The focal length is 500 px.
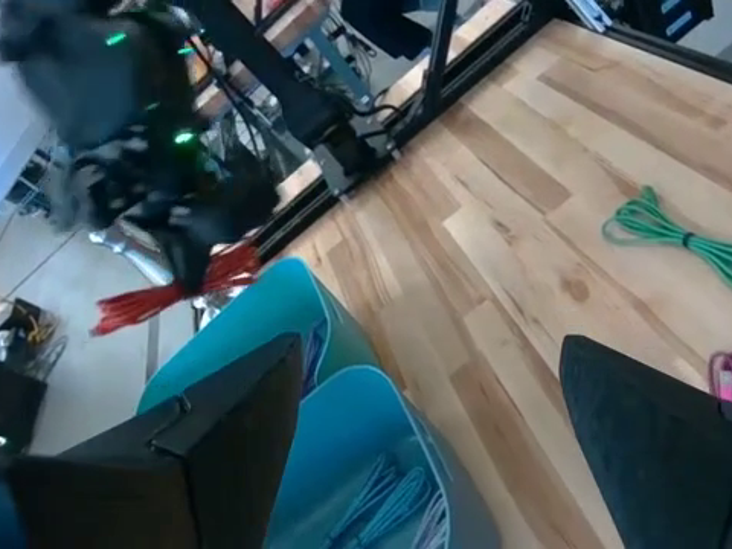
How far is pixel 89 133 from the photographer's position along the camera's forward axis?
311 mm

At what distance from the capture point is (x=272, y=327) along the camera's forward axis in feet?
2.083

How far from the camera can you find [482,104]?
0.754 m

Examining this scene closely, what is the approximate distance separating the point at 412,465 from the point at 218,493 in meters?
0.440

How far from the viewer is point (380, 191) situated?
796mm

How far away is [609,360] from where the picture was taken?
0.087 meters

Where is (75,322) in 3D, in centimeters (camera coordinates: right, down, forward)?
(-227.6, 37.8, 399.1)

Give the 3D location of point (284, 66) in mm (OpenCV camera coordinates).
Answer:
(-106, -273, 655)

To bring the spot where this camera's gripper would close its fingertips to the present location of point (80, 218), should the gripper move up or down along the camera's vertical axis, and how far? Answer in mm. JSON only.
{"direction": "up", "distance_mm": 58}

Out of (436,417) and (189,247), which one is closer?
(189,247)

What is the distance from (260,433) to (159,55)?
31.1 centimetres

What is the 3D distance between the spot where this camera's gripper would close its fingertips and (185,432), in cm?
5.9

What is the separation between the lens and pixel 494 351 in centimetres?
50.3

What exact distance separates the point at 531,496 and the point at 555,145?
0.418m

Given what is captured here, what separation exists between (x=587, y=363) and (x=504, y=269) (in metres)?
0.477

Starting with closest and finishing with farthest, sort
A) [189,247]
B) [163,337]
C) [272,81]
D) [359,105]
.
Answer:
[189,247] < [272,81] < [359,105] < [163,337]

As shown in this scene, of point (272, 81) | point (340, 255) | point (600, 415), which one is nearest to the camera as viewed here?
point (600, 415)

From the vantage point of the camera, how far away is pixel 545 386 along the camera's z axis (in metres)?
0.449

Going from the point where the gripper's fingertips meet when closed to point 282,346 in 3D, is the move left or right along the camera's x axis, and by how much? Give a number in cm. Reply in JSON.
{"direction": "left", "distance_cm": 3.3}

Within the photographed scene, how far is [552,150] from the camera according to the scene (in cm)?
60.7

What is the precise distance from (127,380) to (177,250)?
2929 millimetres

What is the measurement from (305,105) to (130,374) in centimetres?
275.0

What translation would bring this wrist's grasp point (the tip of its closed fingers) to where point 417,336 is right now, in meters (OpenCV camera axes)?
(0.044, 0.052, 0.470)

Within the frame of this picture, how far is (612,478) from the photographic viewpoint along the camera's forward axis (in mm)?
84

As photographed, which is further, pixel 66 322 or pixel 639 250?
pixel 66 322

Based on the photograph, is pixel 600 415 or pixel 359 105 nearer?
pixel 600 415

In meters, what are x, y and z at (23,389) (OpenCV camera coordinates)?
(-2.272, 0.767, 3.387)
